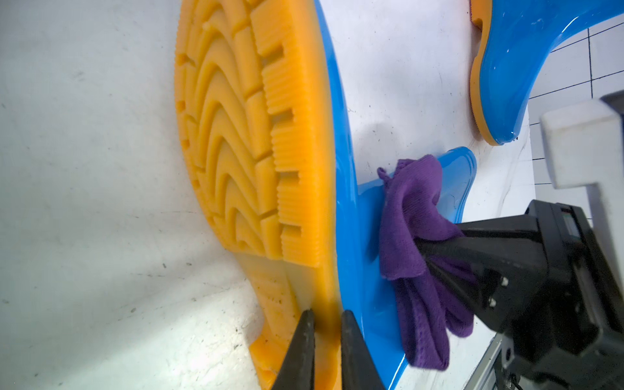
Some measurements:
**Question:** What's the range from the camera to the purple cloth at (432,310)? Answer in cm. Number only.
**Answer:** 14.9

**Question:** Relative to the hand, does the purple cloth at (432,310) fall on the left or right?
**Answer:** right

